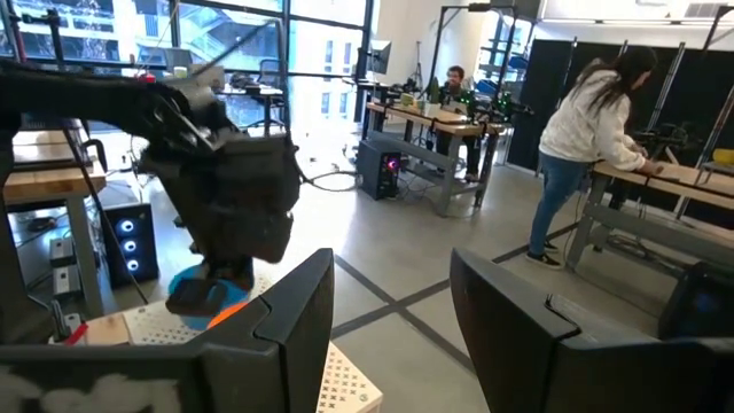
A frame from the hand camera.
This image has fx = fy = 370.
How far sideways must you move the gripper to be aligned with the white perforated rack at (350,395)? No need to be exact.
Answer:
About 3 cm to the left, I think.
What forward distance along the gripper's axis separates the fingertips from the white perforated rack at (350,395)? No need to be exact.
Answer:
The white perforated rack at (350,395) is 24 cm ahead.
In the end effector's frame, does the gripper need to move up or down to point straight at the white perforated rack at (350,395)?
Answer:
For pointing at the white perforated rack at (350,395), the required vertical shift in the gripper's frame is down.
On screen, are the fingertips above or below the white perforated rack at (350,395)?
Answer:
The fingertips appear above the white perforated rack at (350,395) in the camera image.
